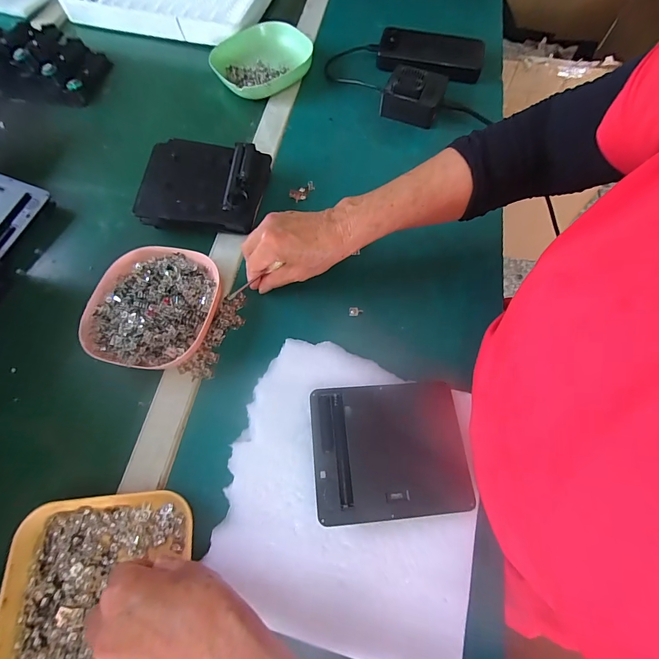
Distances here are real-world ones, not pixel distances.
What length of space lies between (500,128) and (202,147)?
0.338m

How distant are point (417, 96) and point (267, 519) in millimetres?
532

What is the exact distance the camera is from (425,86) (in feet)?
1.574

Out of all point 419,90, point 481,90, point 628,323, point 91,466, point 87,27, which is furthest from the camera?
point 87,27

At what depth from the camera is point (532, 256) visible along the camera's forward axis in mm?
1241

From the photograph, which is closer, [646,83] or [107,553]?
[646,83]

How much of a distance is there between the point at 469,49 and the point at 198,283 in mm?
548

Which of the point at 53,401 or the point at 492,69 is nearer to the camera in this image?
the point at 53,401

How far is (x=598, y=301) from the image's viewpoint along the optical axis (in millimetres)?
223

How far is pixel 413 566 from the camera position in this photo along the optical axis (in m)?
0.289

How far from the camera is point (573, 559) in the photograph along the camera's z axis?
0.709 ft

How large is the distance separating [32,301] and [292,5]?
683 mm

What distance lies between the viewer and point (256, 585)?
0.937 feet

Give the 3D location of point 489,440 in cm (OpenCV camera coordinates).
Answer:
(13.3, 9.2, 29.7)

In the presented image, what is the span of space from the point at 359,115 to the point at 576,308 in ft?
1.370

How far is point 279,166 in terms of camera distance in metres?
0.484

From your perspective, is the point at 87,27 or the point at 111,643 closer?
the point at 111,643

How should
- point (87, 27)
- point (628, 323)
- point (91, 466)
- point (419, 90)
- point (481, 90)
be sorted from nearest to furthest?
point (628, 323), point (91, 466), point (419, 90), point (481, 90), point (87, 27)

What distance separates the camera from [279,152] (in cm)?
49.3

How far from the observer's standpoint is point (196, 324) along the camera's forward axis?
37.4 centimetres

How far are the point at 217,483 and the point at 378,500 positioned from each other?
144 mm

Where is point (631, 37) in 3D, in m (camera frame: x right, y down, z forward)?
(0.854, -0.828, 1.016)

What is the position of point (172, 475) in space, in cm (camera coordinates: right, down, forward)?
(-14.3, 13.3, 32.8)
